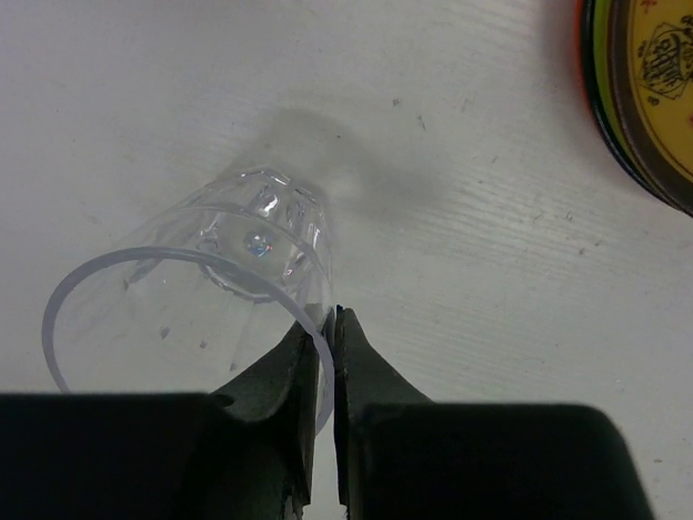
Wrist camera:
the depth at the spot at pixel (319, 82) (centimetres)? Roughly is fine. ~17 centimetres.
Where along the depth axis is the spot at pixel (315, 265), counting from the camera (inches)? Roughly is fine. ~8 inches.
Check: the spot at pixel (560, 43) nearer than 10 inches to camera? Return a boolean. True
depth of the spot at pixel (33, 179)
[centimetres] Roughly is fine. ~21 centimetres.
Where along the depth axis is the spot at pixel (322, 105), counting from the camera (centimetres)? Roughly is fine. ~17 centimetres.
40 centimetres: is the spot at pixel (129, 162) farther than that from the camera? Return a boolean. False
